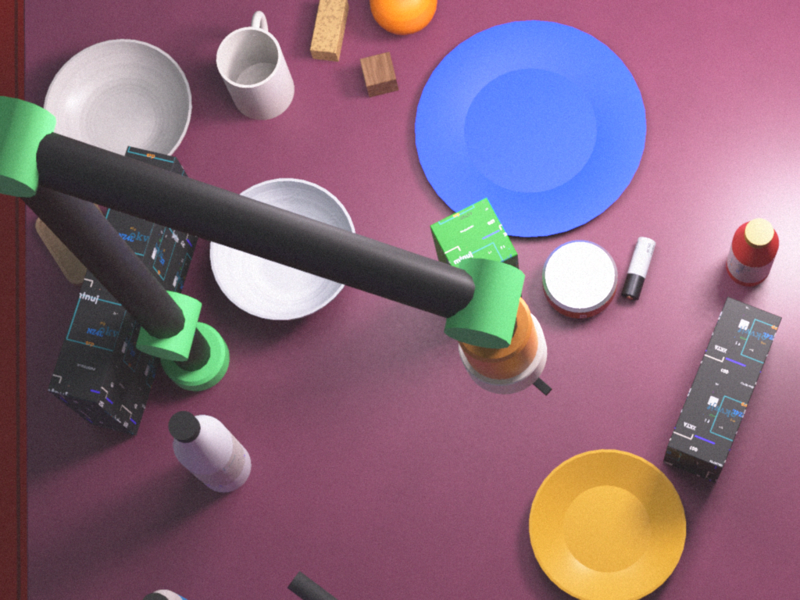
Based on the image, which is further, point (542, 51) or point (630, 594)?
point (542, 51)

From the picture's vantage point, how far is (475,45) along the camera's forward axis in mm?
2136

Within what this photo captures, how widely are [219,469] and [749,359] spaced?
57.8 centimetres

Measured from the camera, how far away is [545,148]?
2103mm

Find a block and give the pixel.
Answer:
[379,74]

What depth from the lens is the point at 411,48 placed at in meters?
2.157

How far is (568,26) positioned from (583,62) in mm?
49

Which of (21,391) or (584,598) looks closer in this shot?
(584,598)

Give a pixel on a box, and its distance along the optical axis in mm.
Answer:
[722,390], 1919 mm

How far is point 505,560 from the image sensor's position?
6.507 feet

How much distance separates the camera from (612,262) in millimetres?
2029

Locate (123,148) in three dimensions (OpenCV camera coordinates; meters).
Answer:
(-0.330, -0.181, 2.152)

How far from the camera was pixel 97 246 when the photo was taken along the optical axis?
1598 mm

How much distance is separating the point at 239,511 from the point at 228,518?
0.048 feet

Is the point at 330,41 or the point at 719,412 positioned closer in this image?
the point at 719,412

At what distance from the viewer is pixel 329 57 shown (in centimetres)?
215.1

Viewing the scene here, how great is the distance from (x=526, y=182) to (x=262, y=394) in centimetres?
39.3

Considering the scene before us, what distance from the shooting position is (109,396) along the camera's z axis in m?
1.926

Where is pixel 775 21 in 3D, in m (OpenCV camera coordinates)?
(0.443, -0.328, 2.124)
